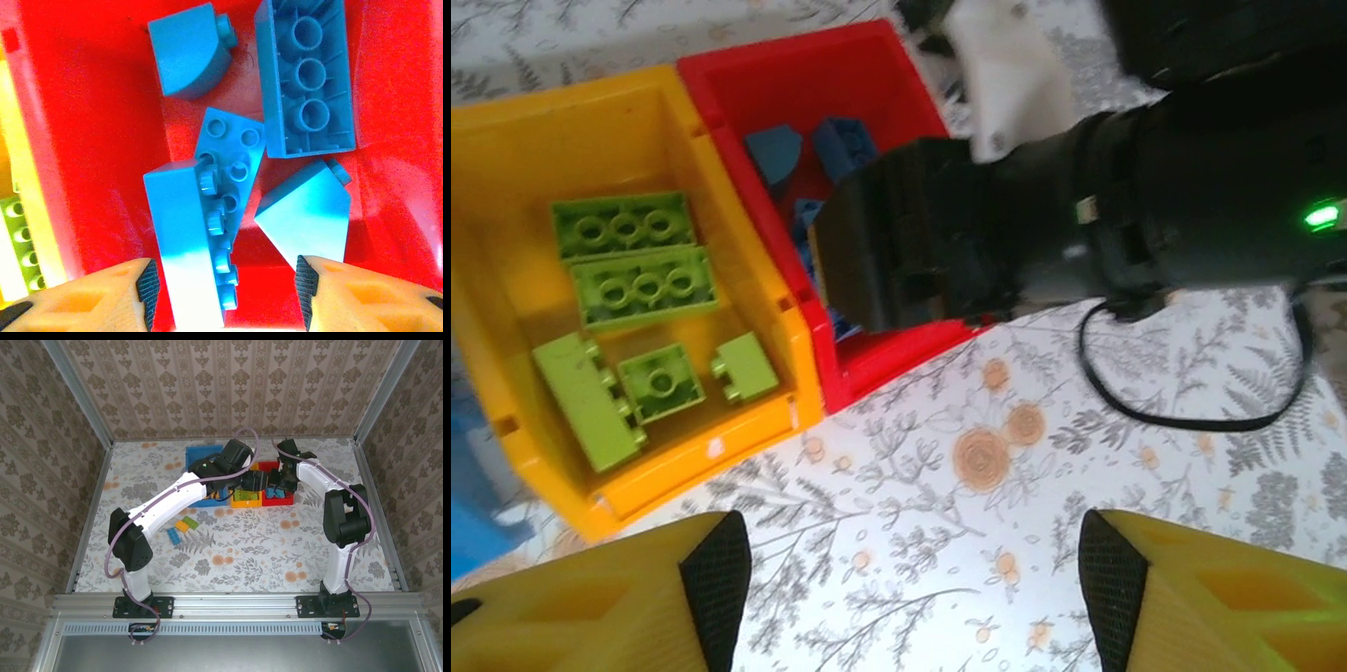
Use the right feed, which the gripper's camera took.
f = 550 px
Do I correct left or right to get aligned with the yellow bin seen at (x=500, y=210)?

Left.

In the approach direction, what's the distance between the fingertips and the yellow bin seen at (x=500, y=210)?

8 in.

